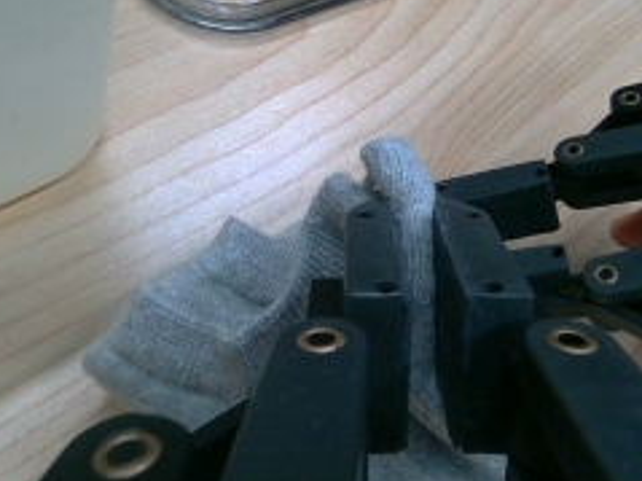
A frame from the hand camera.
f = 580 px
greater camera distance (point [141, 22], the sock @ [216, 307])	point [141, 22]
greater camera distance (point [235, 283], point [457, 216])	point [235, 283]
greater camera distance (point [390, 323], point [25, 374])	point [25, 374]
greater camera distance (point [76, 12], point [519, 141])	point [519, 141]
